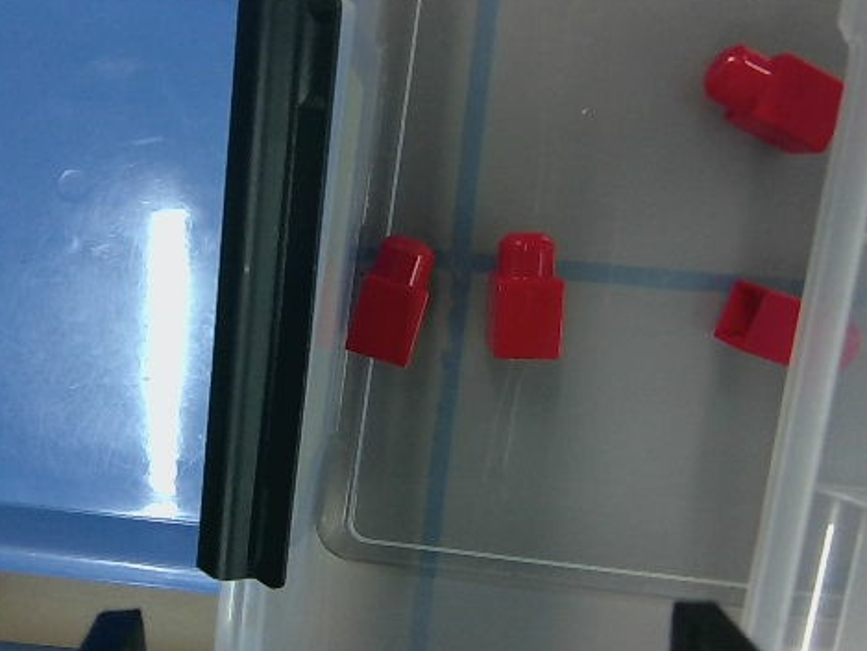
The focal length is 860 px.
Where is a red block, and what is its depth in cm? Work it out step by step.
Position in the image: (777, 98)
Opposite edges: (754, 135), (794, 56)
Size in pixels = √((794 − 754)² + (135 − 56)²) = 89 px
Real size ≈ 3.7 cm
Distance = focal length × real size ÷ size in pixels = 860 × 3.7 ÷ 89 = 35.8 cm
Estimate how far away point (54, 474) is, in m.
0.450
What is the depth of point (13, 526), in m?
0.442
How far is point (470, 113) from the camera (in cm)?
41.3
